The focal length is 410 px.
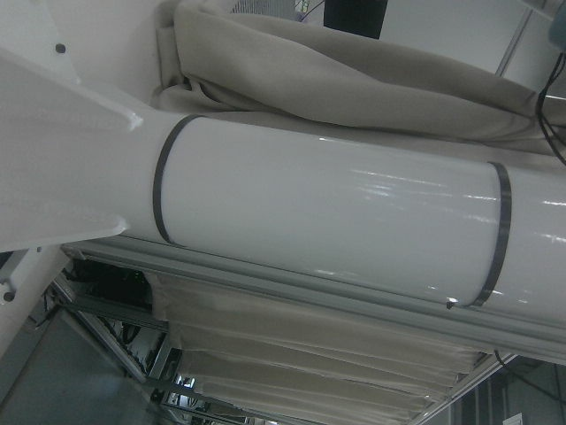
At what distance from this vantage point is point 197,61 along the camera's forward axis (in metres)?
0.567

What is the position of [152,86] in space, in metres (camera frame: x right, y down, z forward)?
(-0.204, -0.194, 0.630)

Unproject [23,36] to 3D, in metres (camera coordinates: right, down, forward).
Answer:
(-0.231, -0.155, 0.359)

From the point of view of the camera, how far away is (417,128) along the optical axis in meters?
0.508

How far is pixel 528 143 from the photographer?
0.512 meters

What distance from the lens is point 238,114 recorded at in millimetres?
572

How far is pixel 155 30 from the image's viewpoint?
2.005 ft

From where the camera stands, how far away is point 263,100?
0.543 m

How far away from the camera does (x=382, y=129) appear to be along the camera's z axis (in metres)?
0.531

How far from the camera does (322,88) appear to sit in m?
0.518

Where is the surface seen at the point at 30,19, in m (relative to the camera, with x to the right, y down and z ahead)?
(-0.228, -0.172, 0.363)

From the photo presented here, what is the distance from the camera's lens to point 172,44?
596mm
